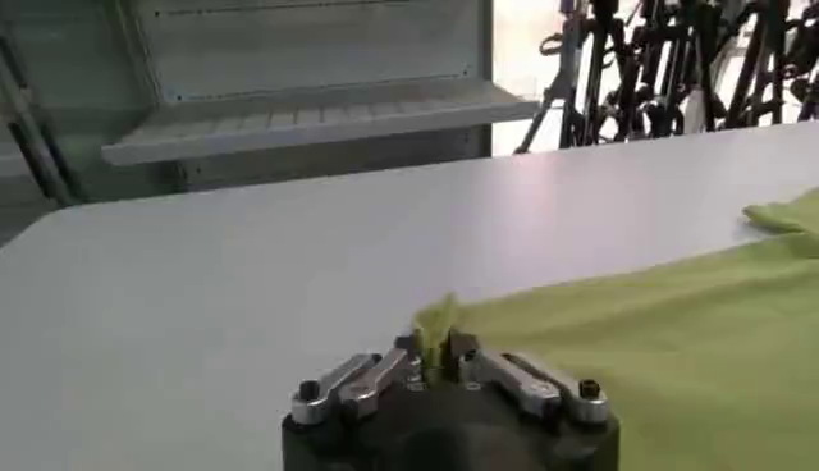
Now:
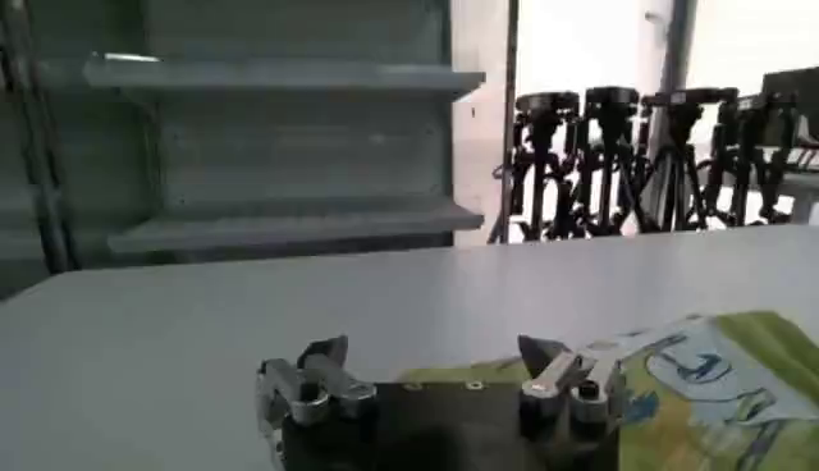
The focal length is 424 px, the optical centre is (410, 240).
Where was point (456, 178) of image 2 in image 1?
[495, 54]
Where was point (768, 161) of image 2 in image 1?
out of view
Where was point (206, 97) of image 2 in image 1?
out of view
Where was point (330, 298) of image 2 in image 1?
[422, 240]
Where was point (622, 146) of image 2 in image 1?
[701, 6]
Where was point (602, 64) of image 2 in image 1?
out of view
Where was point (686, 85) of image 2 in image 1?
out of view
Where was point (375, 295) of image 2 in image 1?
[481, 231]
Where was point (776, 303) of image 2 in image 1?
out of view
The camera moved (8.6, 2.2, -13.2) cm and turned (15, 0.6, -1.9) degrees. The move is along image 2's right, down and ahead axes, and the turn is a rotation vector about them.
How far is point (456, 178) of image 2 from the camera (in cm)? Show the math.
Match in image 1: (495, 54)
Lens distortion: small
With the camera's turn undone = (495, 54) rotated by (-15, -0.6, 1.9) degrees = (488, 178)
Parallax in x = 488 - 456 = 32 px
Pixels from centre = 488 - 410 = 78 px
Depth = (focal length × move right - pixels from centre × move ahead) / parallax = (424 × 8.6 - 78 × (-13.2)) / 32 = (3646.4 - (-1029.6)) / 32 = 4676 / 32 = 146.1 cm
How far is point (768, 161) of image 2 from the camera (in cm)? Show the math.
Match in image 1: out of view, so can't triangulate
Depth by eye ≈ 138.6 cm
